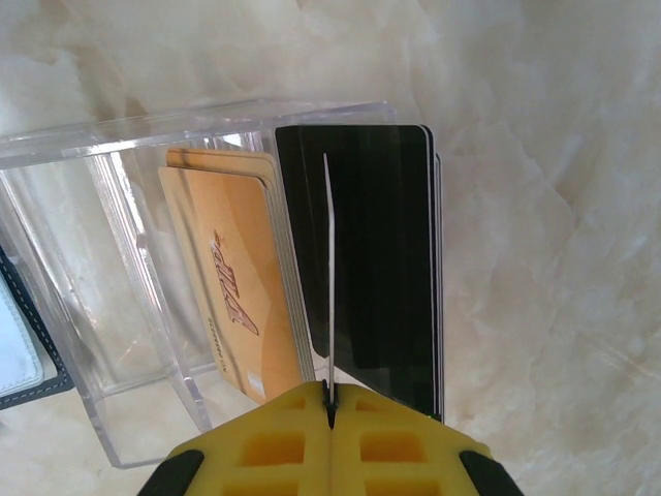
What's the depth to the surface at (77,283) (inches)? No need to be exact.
6 in.
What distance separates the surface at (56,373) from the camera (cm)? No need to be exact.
16 cm.
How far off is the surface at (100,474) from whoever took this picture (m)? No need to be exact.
0.19 m.
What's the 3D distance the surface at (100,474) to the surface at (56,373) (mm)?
63 mm.
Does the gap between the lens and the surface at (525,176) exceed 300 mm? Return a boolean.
False
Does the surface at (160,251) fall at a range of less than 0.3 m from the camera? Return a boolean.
True
